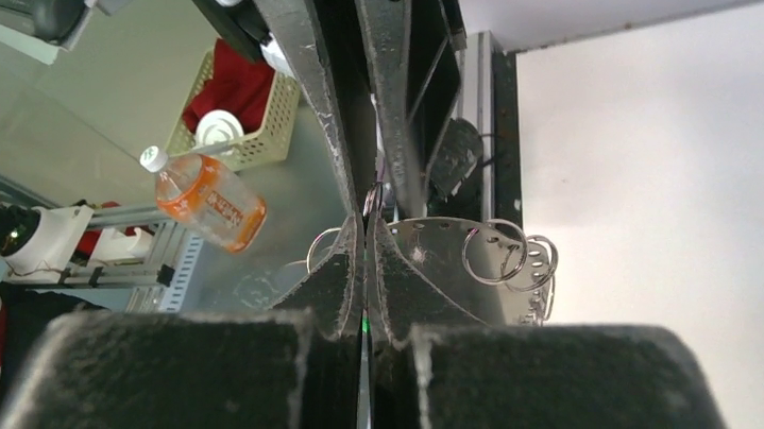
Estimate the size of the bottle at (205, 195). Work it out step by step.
Actual span ≈ 19.4 cm
Endpoints: (142, 154), (258, 231)
Span in the image = √((258 − 142)² + (231 − 154)²) = 139 px
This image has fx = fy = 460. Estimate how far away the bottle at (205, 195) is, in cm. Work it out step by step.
Depth = focal length × actual span / span in the image = 460 × 19.4 / 139 = 64.2 cm
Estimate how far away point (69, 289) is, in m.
0.81
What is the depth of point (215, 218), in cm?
62.6
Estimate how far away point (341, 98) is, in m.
0.16
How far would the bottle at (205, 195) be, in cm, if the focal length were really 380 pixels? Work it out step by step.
Depth = focal length × actual span / span in the image = 380 × 19.4 / 139 = 53.0 cm
